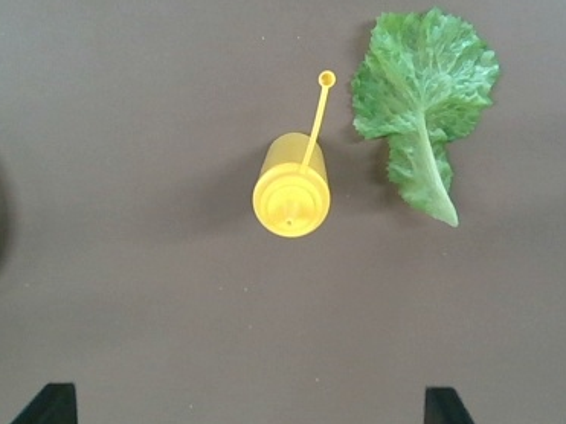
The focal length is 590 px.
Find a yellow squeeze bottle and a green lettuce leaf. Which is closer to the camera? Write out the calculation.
Yellow squeeze bottle: pixel (293, 199), depth ≈ 35.0 cm
Green lettuce leaf: pixel (424, 80), depth ≈ 46.6 cm
Depths: 35.0 < 46.6
Closer: yellow squeeze bottle
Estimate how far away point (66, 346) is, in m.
0.539
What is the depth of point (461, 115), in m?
0.485
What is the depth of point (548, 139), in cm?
49.1
